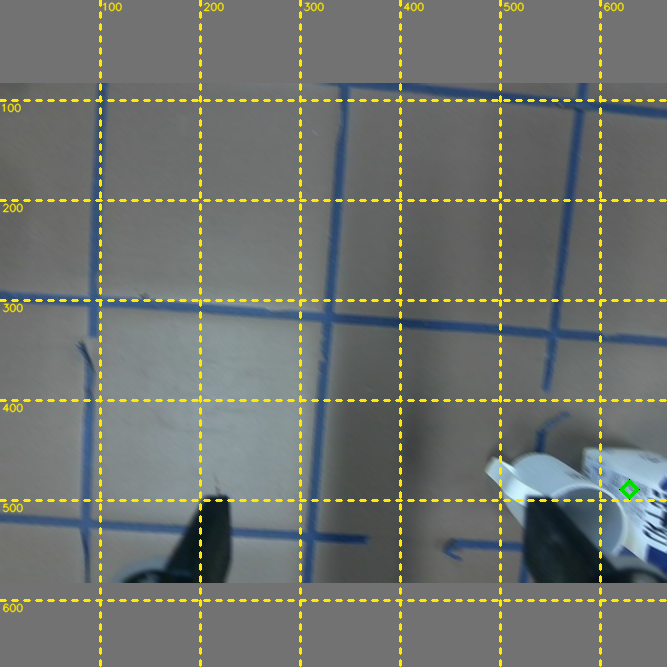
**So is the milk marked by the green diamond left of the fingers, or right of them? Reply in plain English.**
From the hand's current position, the milk marked by the green diamond is to the right.

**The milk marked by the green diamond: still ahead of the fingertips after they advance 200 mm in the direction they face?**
yes

